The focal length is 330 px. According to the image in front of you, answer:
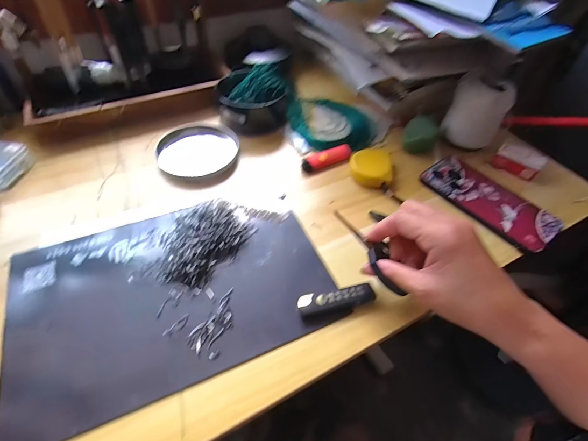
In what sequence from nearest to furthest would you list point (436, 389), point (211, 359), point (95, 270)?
point (211, 359) → point (95, 270) → point (436, 389)

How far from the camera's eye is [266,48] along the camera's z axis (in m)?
0.61

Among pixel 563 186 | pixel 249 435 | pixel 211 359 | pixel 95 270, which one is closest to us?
pixel 211 359

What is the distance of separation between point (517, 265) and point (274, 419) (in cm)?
119.2

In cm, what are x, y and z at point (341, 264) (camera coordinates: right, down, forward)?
(5.2, 4.8, 35.4)

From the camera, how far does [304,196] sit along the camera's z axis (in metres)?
0.42

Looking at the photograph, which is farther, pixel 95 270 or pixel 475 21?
pixel 475 21

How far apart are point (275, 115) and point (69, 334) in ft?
1.27

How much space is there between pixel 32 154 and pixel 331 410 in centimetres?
97.5

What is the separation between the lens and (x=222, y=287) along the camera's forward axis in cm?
32.9

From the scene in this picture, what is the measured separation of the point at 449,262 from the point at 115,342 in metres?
0.30

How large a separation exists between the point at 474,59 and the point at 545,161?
6.71 inches

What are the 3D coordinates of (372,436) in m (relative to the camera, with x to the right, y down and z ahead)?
(0.231, 0.636, 0.958)

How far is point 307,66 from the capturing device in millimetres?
674

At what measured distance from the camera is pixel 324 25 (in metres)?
0.54

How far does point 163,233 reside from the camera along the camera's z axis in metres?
0.37

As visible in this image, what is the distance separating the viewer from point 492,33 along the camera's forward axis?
385 millimetres

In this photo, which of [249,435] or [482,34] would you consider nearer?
[482,34]

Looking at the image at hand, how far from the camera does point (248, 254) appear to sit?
0.36 m

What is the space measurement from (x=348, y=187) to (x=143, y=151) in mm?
288

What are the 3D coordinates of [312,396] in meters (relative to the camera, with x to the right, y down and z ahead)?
(0.057, 0.537, 0.994)

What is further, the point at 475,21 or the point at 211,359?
the point at 475,21

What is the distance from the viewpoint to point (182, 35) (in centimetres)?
53.1
